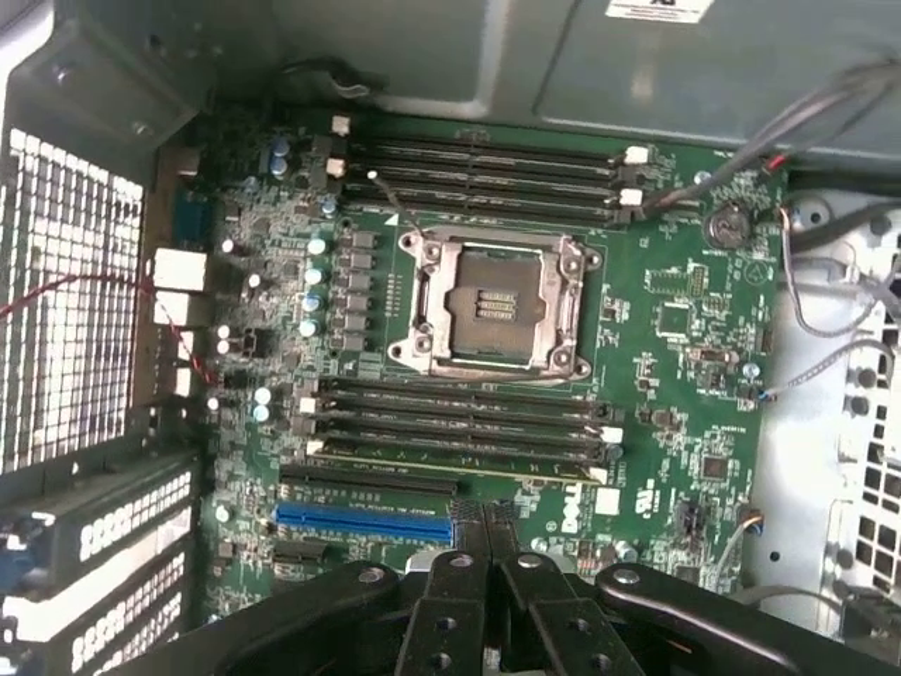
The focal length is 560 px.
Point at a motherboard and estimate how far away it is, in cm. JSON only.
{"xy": [458, 313], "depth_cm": 28.4}
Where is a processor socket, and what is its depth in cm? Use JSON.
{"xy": [496, 292], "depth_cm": 28.5}
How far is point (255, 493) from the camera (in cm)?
29.1
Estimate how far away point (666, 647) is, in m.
0.092
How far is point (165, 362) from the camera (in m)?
0.272
